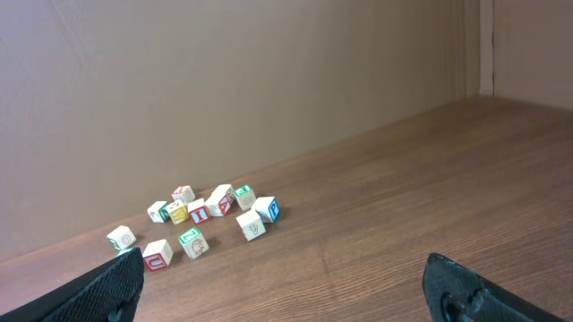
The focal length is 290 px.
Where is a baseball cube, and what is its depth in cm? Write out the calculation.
Pixel: (192, 240)
Edge pixels: (186, 231), (201, 254)
Size in pixels = √((201 − 186)² + (254 − 231)²) = 27 px
Actual size ≈ 4.1 cm
Distance = focal length × actual size / size in pixels = 290 × 4.1 / 27 = 44.0 cm
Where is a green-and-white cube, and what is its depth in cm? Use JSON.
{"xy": [243, 192], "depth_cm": 50.3}
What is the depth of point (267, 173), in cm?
61.5
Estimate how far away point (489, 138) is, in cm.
48.8
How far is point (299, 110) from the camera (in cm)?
61.5
